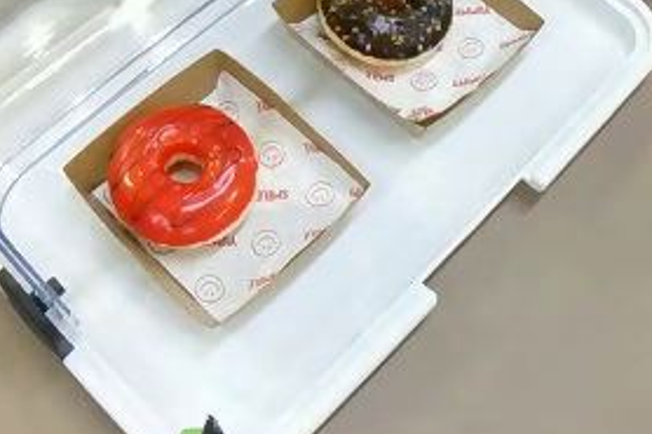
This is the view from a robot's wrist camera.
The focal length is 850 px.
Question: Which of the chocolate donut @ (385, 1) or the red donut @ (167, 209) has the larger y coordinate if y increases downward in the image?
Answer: the red donut

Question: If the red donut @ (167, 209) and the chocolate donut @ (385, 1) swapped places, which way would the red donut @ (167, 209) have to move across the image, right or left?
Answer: right

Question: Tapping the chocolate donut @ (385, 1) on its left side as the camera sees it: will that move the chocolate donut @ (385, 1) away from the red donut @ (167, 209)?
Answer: yes

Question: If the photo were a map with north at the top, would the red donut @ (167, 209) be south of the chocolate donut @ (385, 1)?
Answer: yes

